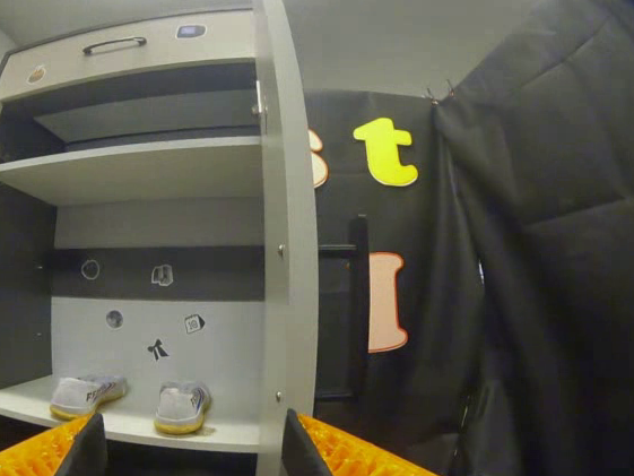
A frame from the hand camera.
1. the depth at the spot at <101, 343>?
0.612m or so.
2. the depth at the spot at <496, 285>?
0.971m or so.
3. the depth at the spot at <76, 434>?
0.095m or so.
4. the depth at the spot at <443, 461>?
0.934m or so.
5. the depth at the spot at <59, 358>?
0.581m or so.
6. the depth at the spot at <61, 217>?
0.649m or so.
